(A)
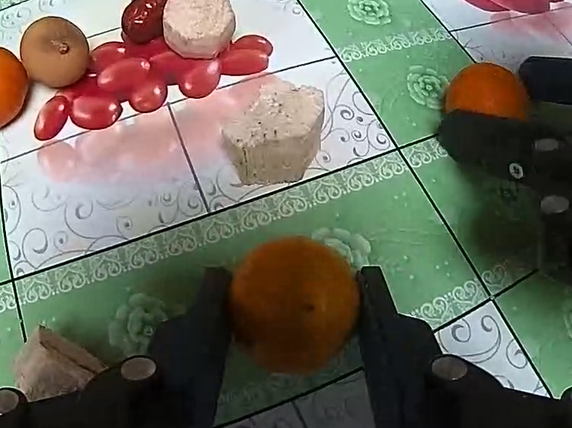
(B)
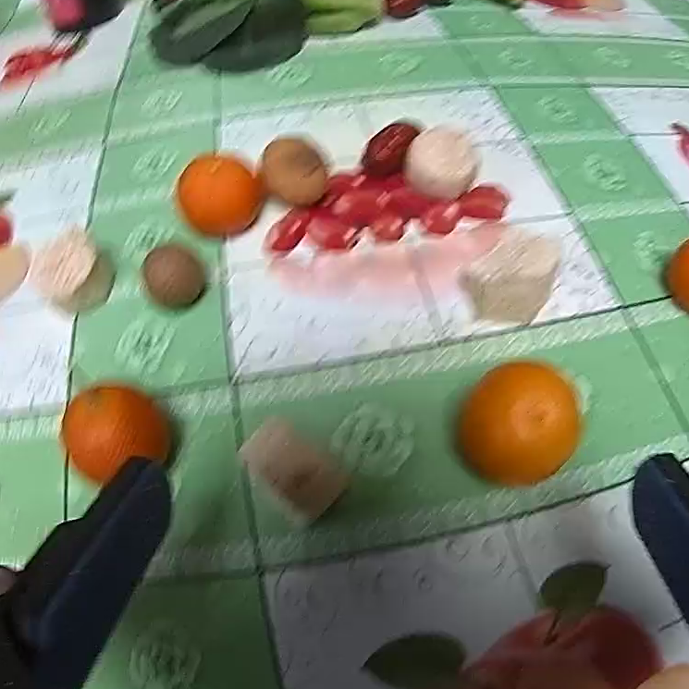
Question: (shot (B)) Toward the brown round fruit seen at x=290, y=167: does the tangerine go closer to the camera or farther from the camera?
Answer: farther

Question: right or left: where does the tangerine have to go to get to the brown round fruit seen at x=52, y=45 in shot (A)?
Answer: left

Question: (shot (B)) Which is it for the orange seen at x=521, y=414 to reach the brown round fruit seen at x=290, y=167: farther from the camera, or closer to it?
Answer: farther

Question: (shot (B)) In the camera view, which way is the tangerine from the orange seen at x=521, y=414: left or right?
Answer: left

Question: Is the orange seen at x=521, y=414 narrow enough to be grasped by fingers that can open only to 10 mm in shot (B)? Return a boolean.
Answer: false

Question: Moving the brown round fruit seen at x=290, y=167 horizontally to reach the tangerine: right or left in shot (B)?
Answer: left

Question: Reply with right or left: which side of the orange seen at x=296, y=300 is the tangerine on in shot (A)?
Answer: right

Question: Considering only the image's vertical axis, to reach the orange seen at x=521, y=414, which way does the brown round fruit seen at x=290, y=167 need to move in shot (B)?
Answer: down

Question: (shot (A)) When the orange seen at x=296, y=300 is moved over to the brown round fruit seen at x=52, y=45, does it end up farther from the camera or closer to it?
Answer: farther

